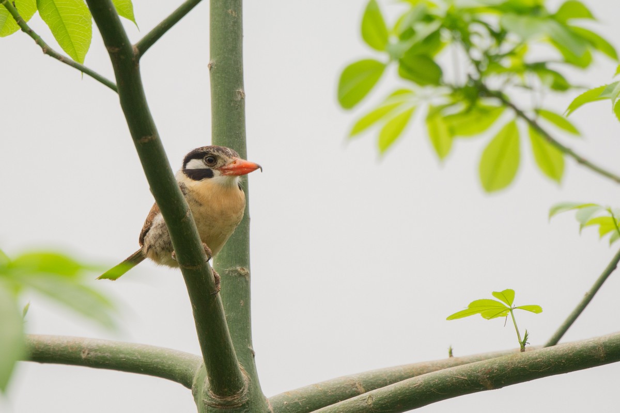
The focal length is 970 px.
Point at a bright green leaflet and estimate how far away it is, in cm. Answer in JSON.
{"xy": [500, 159], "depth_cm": 103.2}
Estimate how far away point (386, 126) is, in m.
1.037
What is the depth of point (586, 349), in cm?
113.6
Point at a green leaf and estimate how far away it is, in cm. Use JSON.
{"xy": [72, 296], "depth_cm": 72.1}
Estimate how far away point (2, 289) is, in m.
0.720
